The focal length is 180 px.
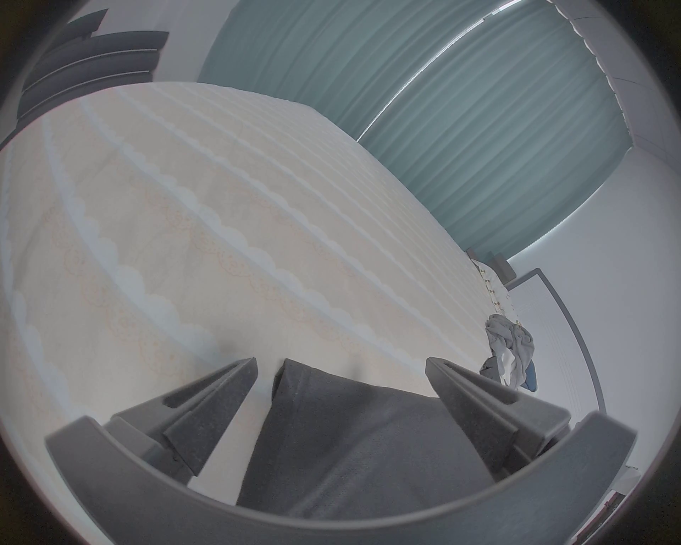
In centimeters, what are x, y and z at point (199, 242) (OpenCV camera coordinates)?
(-10.3, -2.2, 11.5)

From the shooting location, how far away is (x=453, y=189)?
3.952 ft

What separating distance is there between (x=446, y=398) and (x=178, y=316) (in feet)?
0.492

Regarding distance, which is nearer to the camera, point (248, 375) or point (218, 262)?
point (248, 375)

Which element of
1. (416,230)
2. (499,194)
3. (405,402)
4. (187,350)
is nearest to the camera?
(187,350)

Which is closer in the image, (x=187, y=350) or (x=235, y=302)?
(x=187, y=350)

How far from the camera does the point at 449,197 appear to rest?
1.247 meters

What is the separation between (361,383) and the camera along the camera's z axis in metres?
0.126

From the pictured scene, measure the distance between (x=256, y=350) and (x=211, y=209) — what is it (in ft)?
0.399

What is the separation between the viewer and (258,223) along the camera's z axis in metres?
0.161

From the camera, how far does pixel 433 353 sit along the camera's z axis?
0.227m

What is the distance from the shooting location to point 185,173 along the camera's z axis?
0.132 m

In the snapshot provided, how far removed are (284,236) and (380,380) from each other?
16.2 cm

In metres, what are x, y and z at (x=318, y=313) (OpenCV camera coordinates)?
(-0.017, 0.034, 0.151)

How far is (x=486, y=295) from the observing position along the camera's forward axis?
0.871m

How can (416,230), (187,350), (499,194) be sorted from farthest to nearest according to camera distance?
1. (499,194)
2. (416,230)
3. (187,350)

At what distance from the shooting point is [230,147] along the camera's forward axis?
19.5 centimetres

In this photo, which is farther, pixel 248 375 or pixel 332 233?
pixel 332 233

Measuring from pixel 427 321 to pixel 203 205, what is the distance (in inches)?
12.30

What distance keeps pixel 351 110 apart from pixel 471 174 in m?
0.984

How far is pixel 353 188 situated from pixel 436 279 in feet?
0.898

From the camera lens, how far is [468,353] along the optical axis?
30.6 cm

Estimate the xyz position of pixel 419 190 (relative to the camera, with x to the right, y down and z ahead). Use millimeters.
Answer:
(616, -634, 1271)
